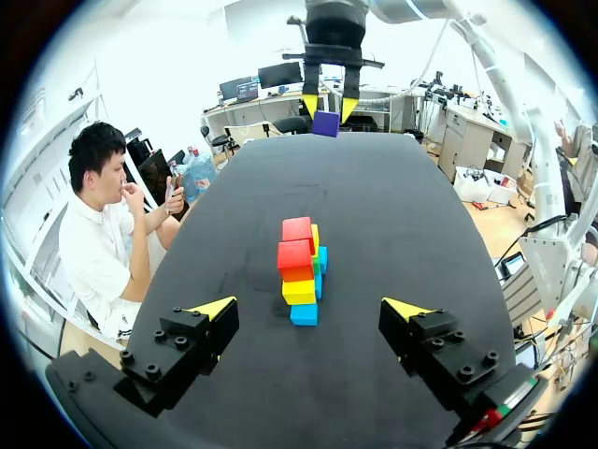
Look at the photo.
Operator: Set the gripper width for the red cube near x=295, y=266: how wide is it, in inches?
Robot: roughly 1.2 inches
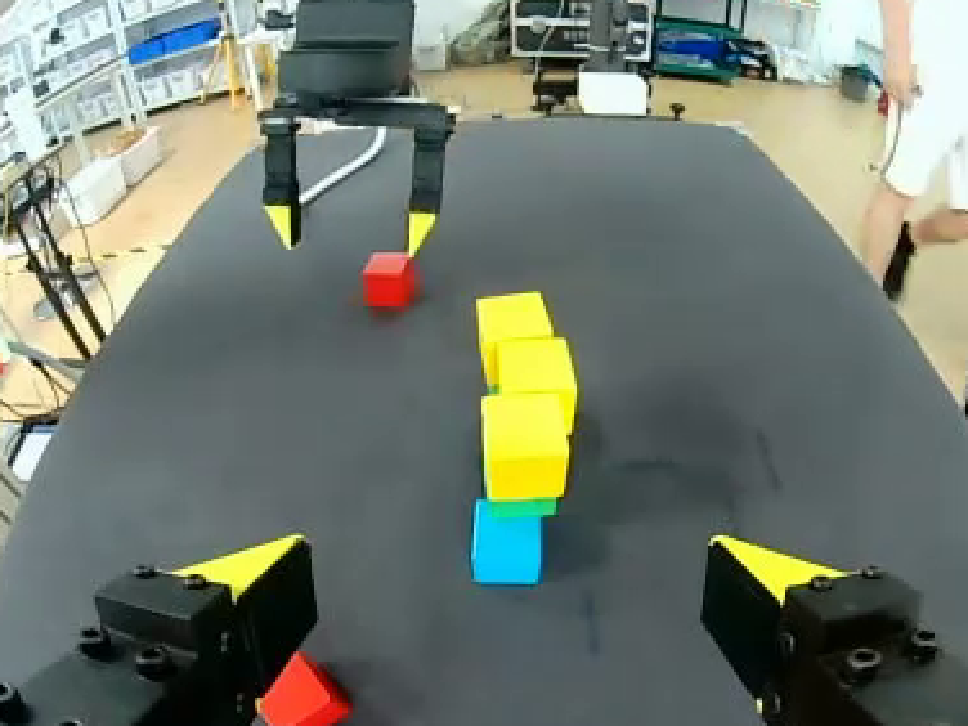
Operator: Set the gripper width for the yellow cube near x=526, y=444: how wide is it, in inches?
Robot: roughly 1.2 inches
